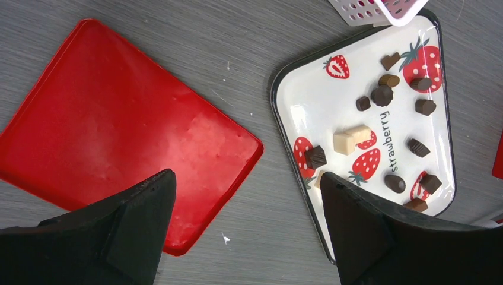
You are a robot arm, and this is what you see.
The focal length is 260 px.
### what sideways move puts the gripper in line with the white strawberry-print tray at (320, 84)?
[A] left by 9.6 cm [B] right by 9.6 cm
B

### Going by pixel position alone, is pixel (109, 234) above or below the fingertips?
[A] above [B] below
B

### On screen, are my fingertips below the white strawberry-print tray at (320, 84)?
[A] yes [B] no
A

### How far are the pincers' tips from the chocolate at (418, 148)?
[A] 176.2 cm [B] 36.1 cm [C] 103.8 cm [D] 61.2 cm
B

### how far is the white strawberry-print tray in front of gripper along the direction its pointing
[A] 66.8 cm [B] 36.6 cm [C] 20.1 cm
C

